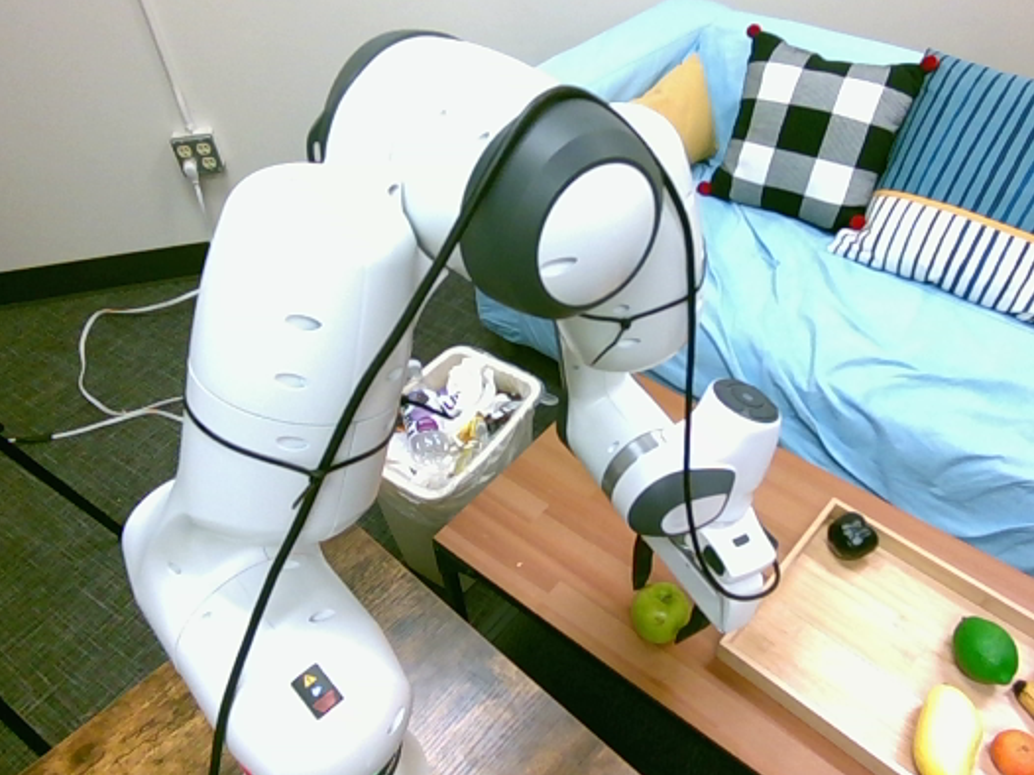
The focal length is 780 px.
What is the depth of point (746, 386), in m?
0.75
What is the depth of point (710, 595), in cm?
82.9
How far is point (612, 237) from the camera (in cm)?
36.3
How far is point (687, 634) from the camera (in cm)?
89.7
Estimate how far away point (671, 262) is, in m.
0.49
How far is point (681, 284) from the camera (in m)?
0.51
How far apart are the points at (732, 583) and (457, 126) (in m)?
0.57
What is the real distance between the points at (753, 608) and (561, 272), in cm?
56.7
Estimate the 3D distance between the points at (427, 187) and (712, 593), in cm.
58.1
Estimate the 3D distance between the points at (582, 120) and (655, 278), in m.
0.16
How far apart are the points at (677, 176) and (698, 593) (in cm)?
51.7
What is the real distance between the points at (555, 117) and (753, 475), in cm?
48.3
